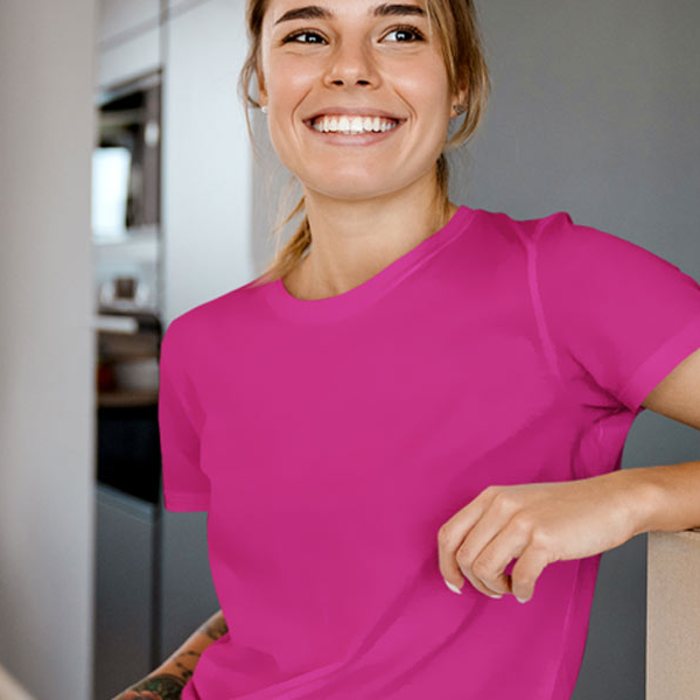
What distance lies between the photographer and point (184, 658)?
1.26 metres

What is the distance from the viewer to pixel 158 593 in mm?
3047

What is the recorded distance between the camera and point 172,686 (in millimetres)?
1234

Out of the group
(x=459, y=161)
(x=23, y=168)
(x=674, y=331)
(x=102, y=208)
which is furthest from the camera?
(x=23, y=168)

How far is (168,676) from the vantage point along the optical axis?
1.25 metres

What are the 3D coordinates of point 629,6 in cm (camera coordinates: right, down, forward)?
(45, -55, 233)

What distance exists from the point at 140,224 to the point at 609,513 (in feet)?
7.98

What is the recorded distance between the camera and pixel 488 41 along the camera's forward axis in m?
2.27

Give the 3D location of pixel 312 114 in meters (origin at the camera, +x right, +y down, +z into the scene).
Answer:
(-0.03, -0.17, 1.08)

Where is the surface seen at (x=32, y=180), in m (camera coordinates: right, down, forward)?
(-0.89, -0.48, 4.15)

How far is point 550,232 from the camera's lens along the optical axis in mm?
1015

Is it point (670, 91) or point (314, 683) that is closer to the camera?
point (314, 683)

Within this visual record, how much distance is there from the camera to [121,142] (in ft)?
11.0

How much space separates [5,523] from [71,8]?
1.59 m

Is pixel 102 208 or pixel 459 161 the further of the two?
pixel 102 208

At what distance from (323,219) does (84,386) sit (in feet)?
8.54

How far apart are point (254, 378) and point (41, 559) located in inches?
124

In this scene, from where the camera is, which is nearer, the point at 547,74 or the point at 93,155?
the point at 547,74

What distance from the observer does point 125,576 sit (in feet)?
10.7

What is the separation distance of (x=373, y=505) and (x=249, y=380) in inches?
5.8

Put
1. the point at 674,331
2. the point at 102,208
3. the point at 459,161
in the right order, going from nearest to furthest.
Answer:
the point at 674,331 → the point at 459,161 → the point at 102,208

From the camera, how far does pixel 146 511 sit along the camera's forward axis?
3131 mm

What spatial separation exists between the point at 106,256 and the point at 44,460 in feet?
2.80
